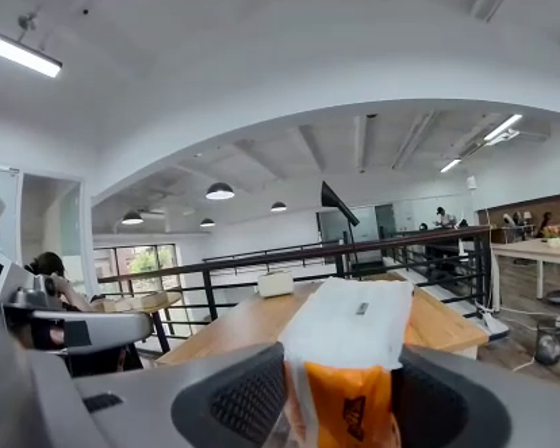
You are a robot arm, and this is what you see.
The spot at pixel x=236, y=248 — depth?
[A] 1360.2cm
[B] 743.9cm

B

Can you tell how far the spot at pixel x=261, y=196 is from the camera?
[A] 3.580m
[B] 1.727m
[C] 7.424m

C

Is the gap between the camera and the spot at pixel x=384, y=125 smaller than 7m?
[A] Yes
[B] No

A

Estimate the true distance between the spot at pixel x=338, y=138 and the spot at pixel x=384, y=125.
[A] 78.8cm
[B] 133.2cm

B

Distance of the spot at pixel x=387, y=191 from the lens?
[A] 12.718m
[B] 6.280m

B

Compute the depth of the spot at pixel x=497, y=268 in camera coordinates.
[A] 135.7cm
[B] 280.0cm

A

